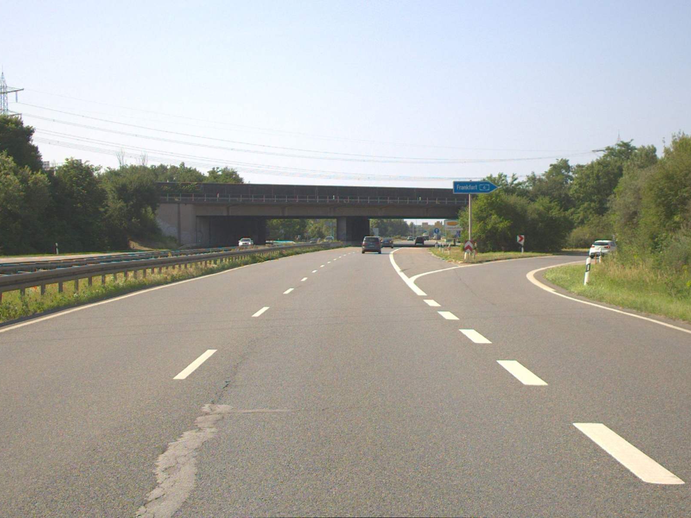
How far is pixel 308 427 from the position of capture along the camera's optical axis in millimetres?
11851

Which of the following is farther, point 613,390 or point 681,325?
point 681,325

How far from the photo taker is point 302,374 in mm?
16442

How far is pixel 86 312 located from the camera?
2807 centimetres

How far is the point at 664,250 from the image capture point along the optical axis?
54.3 m

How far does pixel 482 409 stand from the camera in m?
13.3

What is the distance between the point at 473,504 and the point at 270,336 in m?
13.7

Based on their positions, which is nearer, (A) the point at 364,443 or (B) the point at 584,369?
(A) the point at 364,443

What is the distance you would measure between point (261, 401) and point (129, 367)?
3.43 meters

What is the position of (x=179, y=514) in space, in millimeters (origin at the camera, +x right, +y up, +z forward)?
(-908, -1387, 8099)

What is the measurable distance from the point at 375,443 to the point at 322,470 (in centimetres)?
128

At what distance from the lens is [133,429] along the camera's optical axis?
11625 millimetres

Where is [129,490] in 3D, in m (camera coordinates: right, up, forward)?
(-1.29, -1.38, 8.89)

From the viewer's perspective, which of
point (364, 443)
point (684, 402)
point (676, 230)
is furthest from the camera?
point (676, 230)

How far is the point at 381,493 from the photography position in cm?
890

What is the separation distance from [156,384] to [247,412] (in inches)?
94.9

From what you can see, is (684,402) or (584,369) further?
(584,369)

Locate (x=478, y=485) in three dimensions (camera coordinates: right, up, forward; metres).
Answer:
(0.84, -1.42, 9.31)

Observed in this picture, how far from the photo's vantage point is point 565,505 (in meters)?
8.54

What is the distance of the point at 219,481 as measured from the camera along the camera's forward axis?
30.4 feet

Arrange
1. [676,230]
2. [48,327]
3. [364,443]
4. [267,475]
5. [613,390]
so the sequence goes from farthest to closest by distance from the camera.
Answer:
[676,230]
[48,327]
[613,390]
[364,443]
[267,475]

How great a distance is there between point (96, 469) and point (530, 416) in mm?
4661

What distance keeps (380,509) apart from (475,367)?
30.8 ft
